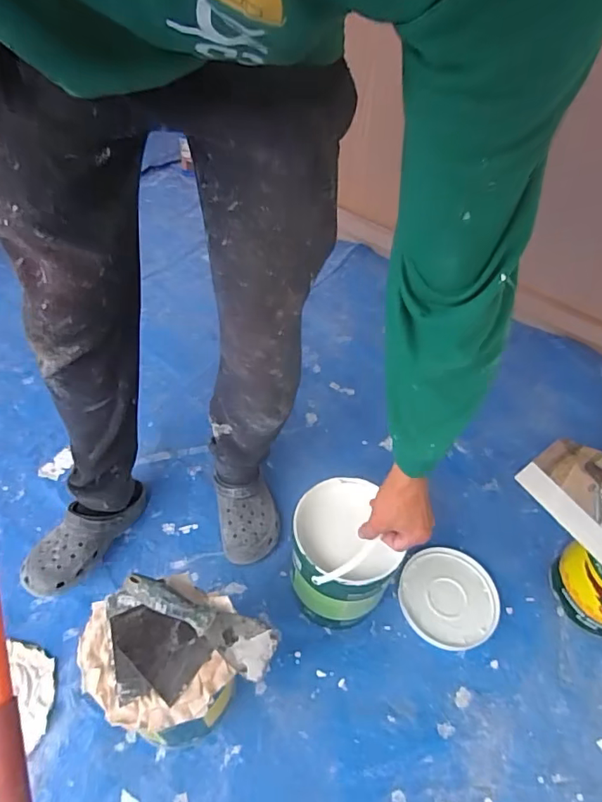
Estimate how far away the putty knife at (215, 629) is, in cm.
63.5
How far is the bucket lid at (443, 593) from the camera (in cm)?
89.4
